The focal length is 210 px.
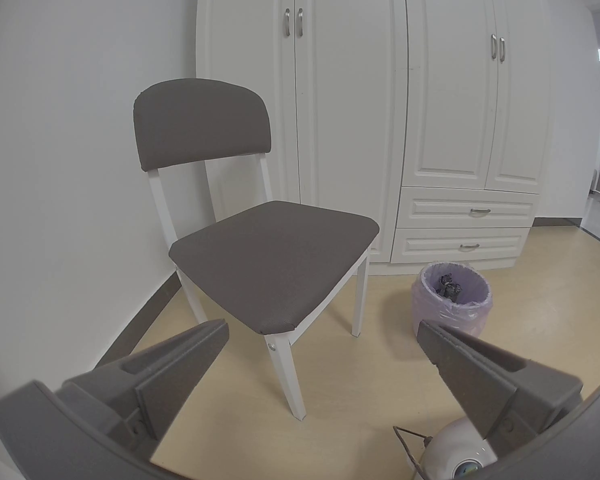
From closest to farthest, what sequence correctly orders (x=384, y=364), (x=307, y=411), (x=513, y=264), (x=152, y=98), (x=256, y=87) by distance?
1. (x=152, y=98)
2. (x=307, y=411)
3. (x=384, y=364)
4. (x=256, y=87)
5. (x=513, y=264)

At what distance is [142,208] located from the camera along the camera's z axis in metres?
0.736

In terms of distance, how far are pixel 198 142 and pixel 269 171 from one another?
14.73 inches

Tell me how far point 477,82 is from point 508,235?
74.9 cm

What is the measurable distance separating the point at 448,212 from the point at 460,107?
1.429ft

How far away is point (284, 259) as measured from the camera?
0.374 meters

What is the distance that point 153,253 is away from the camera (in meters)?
0.808

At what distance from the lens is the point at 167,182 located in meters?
0.835

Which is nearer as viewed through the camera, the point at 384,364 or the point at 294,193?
the point at 384,364

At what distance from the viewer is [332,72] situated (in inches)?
22.79

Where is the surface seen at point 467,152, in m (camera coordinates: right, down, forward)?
(0.655, -0.337, 0.624)

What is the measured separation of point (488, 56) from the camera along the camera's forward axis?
0.413 m

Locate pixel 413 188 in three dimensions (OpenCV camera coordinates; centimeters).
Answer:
(44.4, -19.9, 73.4)

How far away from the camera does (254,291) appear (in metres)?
0.301

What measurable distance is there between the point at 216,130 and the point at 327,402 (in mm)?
780

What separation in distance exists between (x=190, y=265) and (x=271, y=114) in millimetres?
594

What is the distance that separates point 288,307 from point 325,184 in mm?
605

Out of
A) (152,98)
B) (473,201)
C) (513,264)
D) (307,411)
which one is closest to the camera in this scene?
(152,98)

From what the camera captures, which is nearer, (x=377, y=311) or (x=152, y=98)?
(x=152, y=98)

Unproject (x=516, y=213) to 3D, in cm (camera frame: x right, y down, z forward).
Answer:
(103.2, -10.3, 69.0)

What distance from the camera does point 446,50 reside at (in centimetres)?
45.5

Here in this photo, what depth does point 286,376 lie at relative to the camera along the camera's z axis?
0.332 m
